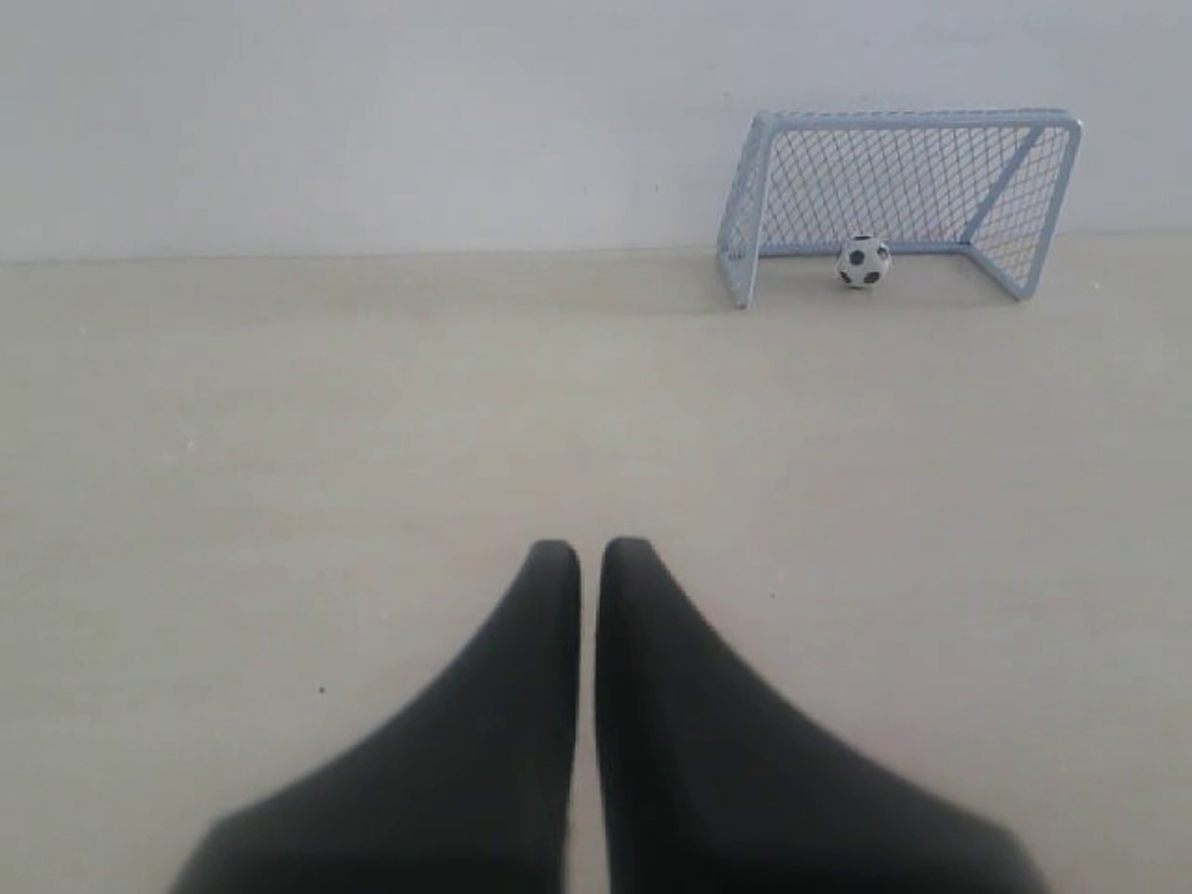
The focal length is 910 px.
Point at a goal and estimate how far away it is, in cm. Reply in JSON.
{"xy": [904, 121], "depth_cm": 61.1}
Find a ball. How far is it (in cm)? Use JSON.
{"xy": [859, 259], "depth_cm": 63.5}
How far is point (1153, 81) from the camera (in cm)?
68.3
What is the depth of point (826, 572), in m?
0.404
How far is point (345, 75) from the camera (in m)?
0.622
